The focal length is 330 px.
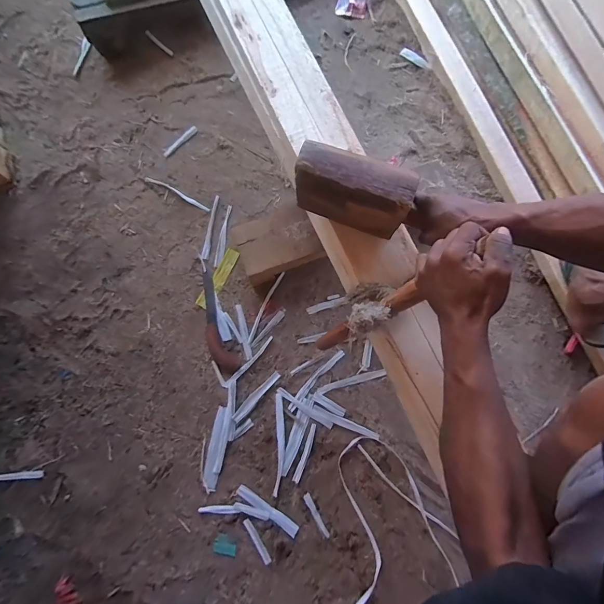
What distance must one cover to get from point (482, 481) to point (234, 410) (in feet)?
1.83

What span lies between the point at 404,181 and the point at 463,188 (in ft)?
1.60

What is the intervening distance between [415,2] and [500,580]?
1264 millimetres

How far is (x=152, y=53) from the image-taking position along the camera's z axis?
94.6 cm

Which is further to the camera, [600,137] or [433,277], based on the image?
[600,137]

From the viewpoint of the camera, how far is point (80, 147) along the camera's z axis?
881 mm

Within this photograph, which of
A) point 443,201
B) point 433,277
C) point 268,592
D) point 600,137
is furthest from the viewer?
point 600,137

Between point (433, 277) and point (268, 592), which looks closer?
point (433, 277)

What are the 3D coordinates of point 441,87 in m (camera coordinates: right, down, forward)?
(0.387, -0.591, 0.902)

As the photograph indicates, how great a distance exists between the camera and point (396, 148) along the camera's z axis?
2.914ft

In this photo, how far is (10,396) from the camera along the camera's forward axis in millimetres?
762

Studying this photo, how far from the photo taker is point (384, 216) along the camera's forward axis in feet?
1.61

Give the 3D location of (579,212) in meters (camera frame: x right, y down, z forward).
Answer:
(0.304, -0.097, 0.358)

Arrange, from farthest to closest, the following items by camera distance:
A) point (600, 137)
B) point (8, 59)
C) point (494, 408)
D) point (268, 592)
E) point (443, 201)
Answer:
1. point (8, 59)
2. point (600, 137)
3. point (268, 592)
4. point (443, 201)
5. point (494, 408)

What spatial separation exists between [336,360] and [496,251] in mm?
534

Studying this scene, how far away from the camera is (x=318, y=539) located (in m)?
0.69

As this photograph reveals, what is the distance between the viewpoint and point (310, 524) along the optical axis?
0.70 meters

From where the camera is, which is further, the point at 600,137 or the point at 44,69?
the point at 44,69

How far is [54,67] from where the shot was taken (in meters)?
0.94

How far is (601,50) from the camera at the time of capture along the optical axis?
0.81 meters

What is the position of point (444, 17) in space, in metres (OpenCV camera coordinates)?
(0.396, -0.791, 0.909)

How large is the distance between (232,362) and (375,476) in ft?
1.35

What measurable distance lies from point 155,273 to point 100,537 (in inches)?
22.80
